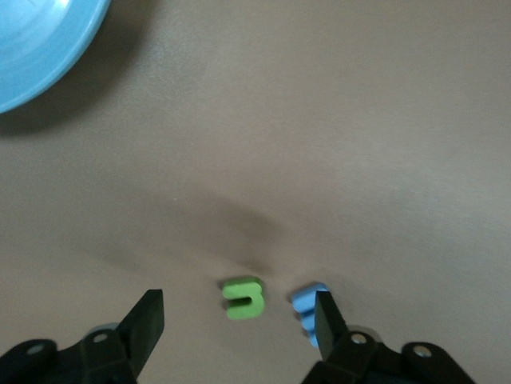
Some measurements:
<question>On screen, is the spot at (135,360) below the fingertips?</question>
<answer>Yes.</answer>
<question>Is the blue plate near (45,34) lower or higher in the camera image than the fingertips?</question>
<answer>The blue plate near (45,34) is higher in the camera image.</answer>
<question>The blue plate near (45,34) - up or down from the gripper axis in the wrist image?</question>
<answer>It has to go up to point at the blue plate near (45,34).</answer>
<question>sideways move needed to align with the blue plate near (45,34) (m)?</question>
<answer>Maybe 0.10 metres left.</answer>
